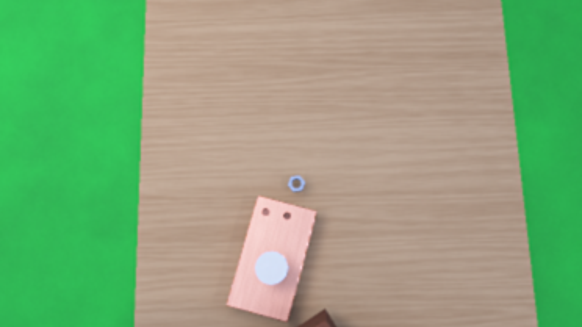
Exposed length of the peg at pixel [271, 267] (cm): 0.9
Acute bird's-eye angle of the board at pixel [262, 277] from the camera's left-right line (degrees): 75
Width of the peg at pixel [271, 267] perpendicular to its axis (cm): 2.0
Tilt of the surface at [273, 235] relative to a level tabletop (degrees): 0
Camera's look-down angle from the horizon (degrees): 79
